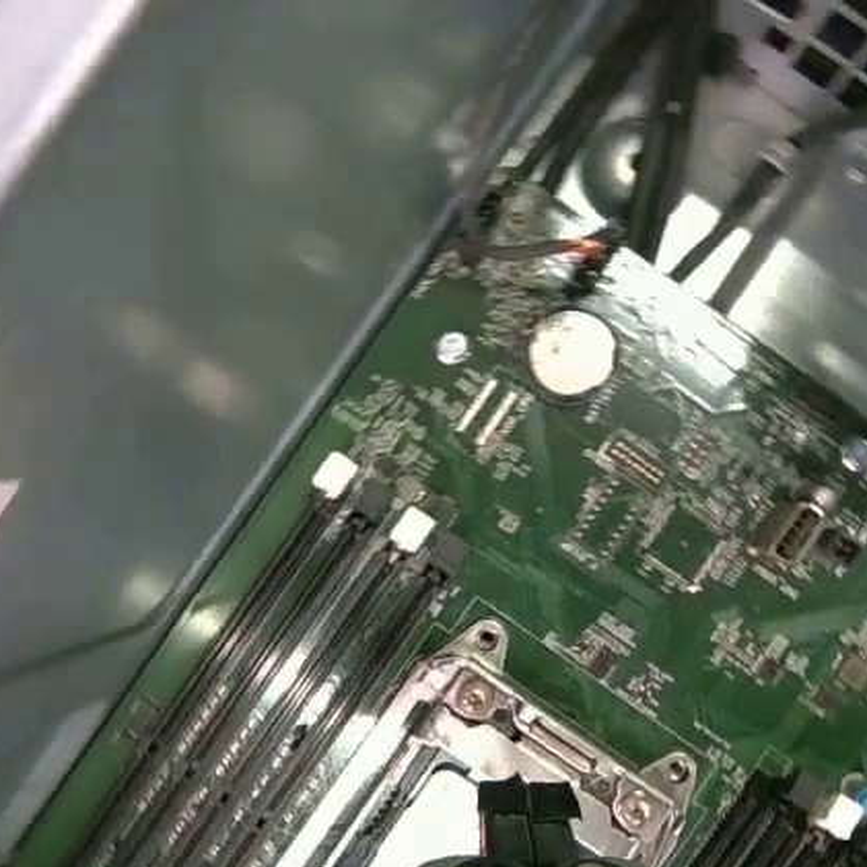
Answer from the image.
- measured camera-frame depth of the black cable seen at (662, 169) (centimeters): 20
